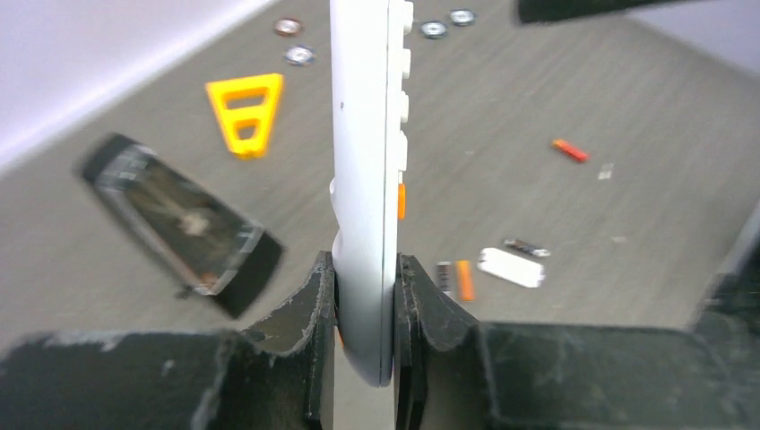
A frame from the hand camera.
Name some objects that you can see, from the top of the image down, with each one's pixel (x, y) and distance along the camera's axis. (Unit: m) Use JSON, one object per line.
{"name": "orange plastic piece", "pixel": [270, 87], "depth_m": 0.516}
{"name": "black plastic piece", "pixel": [105, 152], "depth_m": 0.246}
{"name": "orange plastic piece", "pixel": [580, 156], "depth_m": 0.467}
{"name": "black rectangular device", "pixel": [215, 251], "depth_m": 0.331}
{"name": "black plastic piece", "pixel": [259, 266], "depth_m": 0.382}
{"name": "white plastic piece", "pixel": [517, 270], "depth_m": 0.409}
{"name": "orange plastic piece", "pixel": [466, 290], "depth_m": 0.397}

